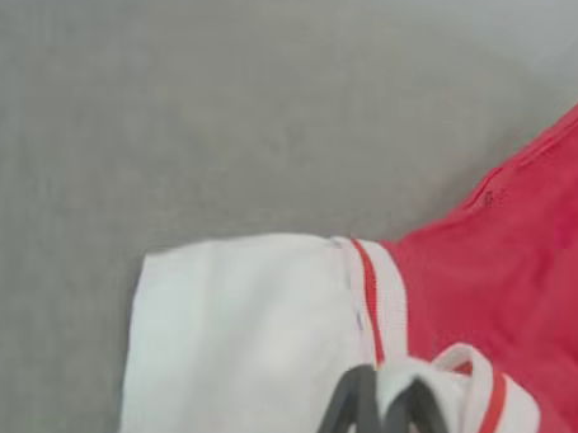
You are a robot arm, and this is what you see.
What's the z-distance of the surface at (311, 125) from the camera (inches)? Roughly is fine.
~13 inches
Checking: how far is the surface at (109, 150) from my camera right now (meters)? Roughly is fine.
~0.24 meters
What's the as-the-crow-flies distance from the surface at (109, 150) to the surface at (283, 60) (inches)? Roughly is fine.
~6 inches
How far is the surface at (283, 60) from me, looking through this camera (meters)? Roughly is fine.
~0.36 meters
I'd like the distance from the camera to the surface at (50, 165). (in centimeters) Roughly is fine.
~22 centimeters
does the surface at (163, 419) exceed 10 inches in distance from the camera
no
